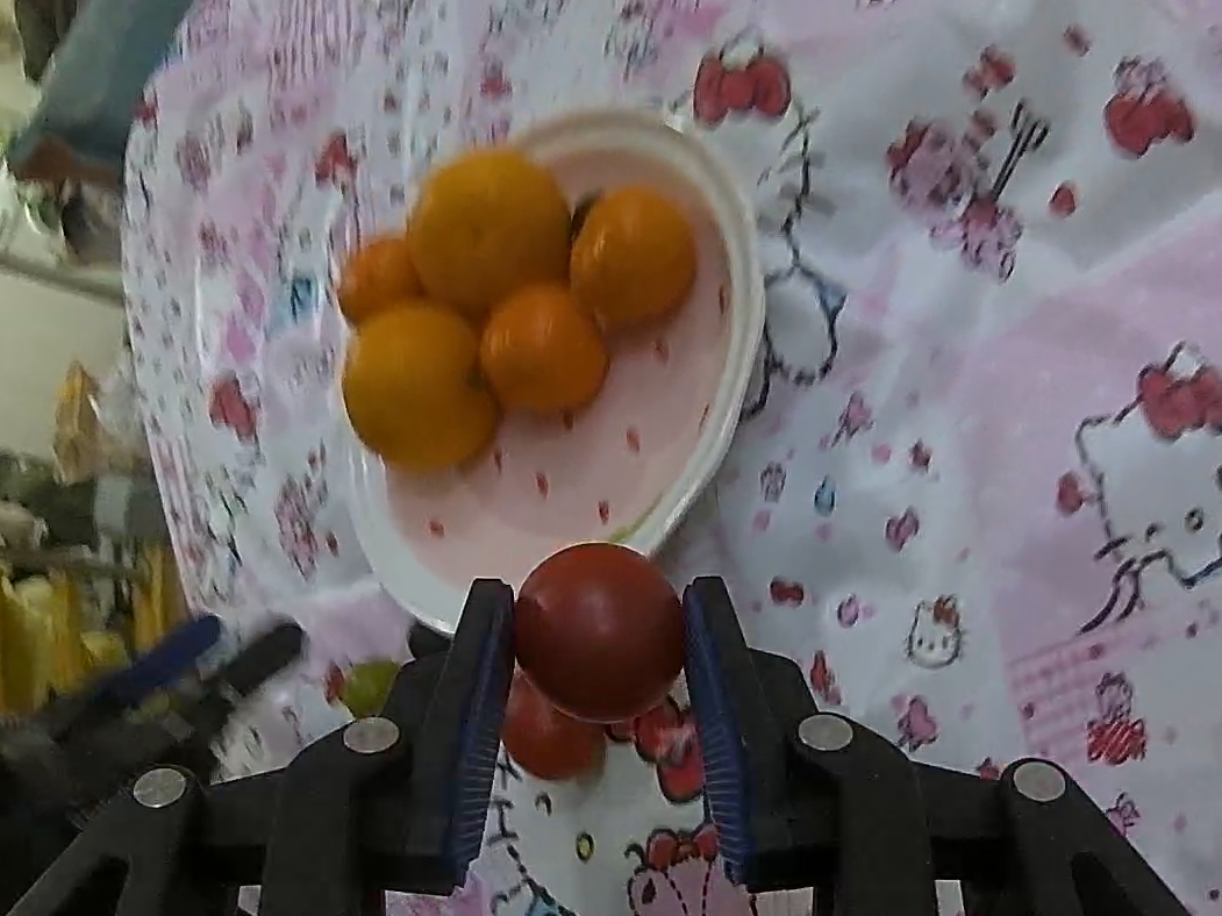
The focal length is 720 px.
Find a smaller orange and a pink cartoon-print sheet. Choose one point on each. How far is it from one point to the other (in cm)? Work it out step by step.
Smaller orange: pixel (540, 351), depth ≈ 22.9 cm
Pink cartoon-print sheet: pixel (1107, 20), depth ≈ 14.3 cm
Difference across the image ≈ 18.9 cm
Depth difference = 22.9 − 14.3 = 8.6 cm
Straight-line distance = √(difference across the image² + depth difference²) = √(18.9² + 8.6²) = 20.8 cm
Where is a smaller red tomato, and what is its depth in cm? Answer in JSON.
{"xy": [545, 739], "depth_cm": 20.4}
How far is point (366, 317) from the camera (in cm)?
27.9
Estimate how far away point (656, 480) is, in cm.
22.1
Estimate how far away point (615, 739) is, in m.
0.210
